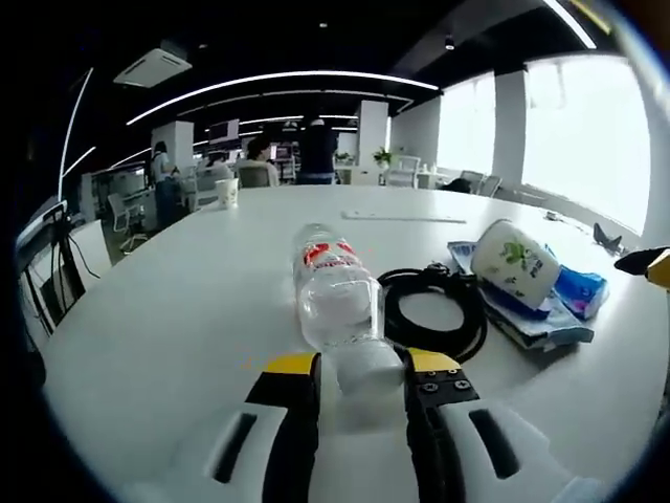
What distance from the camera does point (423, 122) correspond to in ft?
13.978

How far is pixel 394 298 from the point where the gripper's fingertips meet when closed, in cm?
7.5

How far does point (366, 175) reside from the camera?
3.010 m

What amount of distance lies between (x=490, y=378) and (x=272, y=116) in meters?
6.454

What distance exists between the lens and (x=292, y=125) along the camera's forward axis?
2.783m

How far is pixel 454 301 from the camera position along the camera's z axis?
19.6 centimetres

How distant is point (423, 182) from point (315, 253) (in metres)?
3.404

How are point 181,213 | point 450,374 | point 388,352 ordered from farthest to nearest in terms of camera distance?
point 181,213 > point 388,352 > point 450,374

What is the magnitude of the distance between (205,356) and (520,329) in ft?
0.789

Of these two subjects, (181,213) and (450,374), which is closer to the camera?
(450,374)

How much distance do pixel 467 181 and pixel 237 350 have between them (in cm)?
273.0

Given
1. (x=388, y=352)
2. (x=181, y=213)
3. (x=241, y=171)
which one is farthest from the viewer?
(x=181, y=213)

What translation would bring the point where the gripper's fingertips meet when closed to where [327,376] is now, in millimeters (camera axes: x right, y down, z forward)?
(-15, 24, 0)

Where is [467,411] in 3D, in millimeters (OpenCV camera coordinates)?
(37, 50, 53)

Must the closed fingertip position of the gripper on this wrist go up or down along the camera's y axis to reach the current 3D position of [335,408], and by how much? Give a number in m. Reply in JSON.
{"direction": "down", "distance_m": 0.034}

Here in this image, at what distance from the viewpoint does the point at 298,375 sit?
81 millimetres

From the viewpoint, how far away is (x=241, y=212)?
1.640 feet

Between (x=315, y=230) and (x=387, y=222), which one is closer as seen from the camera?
(x=315, y=230)

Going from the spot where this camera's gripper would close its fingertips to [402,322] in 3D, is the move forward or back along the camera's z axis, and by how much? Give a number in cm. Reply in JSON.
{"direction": "forward", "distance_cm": 3.7}

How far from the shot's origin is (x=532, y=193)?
184.9 cm

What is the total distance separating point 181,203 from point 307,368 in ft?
12.264

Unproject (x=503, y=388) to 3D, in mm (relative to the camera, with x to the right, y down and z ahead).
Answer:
(100, 88, 106)

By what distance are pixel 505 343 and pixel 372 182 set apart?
123.61 inches

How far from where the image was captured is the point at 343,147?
5302 mm

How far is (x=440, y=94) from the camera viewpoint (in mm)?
3430

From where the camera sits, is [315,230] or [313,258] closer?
[313,258]

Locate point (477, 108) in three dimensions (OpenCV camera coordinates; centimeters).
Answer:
(198.0, -243.3, 255.8)
